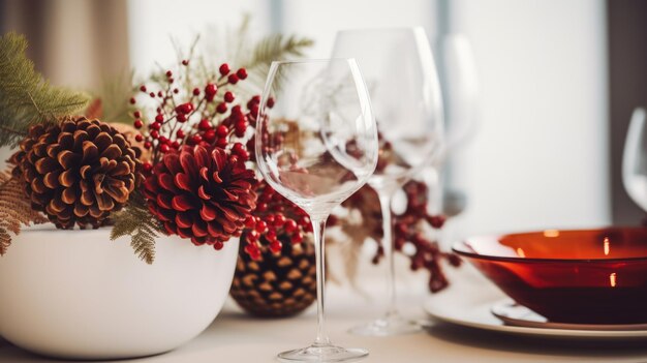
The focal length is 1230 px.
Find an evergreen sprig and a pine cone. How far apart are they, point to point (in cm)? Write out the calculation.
Evergreen sprig: pixel (137, 228), depth ≈ 79.9 cm
Pine cone: pixel (76, 171), depth ≈ 80.6 cm
Gap in the image plane ≈ 5.5 cm
Depth gap = 80.6 - 79.9 = 0.7 cm
Straight-line distance = sqrt(gap in the image plane^2 + depth gap^2) = sqrt(5.5^2 + 0.7^2) = 5.5 cm
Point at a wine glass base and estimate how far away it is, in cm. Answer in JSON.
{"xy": [388, 327], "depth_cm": 93.6}
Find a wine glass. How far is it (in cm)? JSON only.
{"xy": [397, 129], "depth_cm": 100.5}
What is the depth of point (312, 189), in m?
0.818
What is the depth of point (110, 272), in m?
0.805
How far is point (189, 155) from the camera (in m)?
0.805
